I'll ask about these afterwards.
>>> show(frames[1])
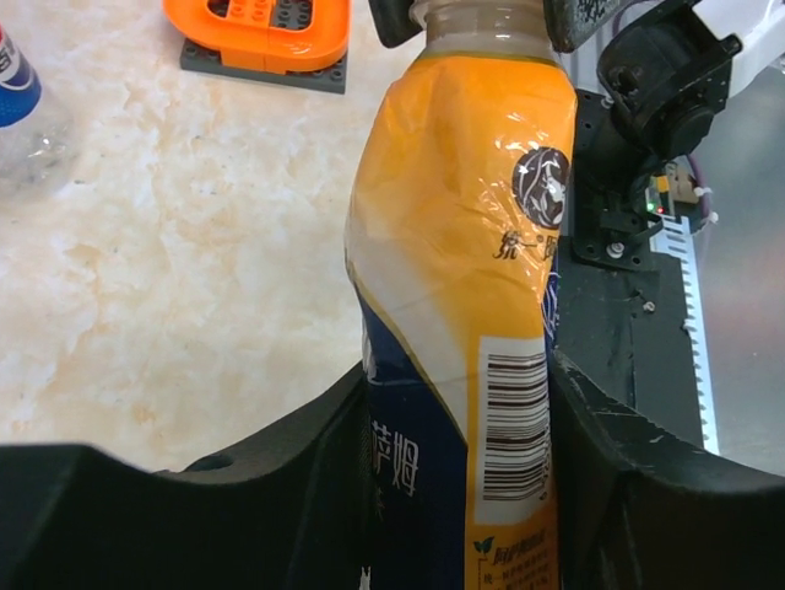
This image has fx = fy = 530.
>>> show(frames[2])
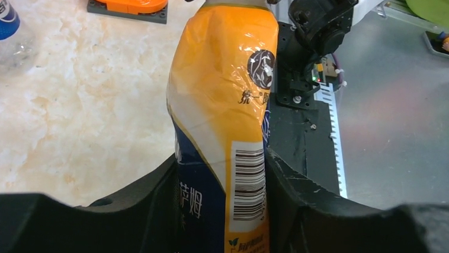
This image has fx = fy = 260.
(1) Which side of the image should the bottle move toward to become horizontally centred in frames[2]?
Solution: right
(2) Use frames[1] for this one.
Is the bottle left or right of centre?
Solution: left
